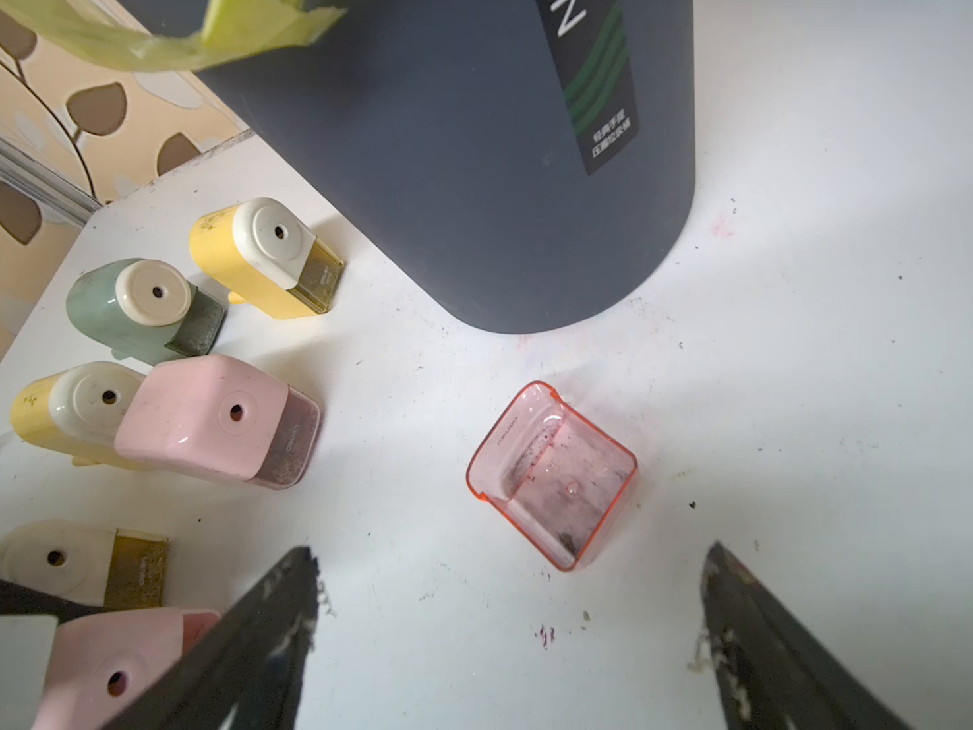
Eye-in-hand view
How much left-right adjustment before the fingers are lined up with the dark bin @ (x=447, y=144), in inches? 0.9 inches left
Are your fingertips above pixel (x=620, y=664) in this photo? yes
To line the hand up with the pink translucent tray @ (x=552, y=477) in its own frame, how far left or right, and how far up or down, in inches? 0.8 inches right, 2.7 inches down
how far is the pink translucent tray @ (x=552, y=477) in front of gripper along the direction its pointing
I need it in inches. about 3.9 inches
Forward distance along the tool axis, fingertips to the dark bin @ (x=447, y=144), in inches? about 3.7 inches
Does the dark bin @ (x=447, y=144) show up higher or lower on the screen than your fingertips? higher
